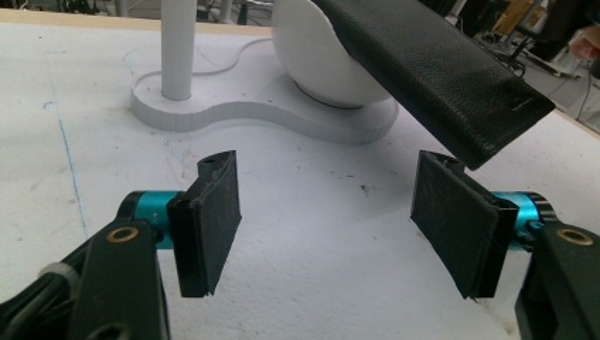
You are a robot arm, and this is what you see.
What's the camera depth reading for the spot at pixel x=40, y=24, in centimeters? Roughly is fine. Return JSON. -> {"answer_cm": 26}
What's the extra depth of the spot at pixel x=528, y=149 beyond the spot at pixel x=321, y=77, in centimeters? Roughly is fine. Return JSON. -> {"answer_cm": 13}
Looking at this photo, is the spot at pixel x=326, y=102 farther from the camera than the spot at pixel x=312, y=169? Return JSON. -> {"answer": true}
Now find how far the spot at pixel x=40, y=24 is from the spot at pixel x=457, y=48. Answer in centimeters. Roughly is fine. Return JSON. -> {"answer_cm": 34}
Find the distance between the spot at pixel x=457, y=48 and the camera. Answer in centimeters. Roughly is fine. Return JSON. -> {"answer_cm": 22}
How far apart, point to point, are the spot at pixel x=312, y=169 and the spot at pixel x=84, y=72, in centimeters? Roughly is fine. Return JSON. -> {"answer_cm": 19}
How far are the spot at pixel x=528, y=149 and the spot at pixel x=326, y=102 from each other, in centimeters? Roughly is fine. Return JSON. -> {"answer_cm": 28}
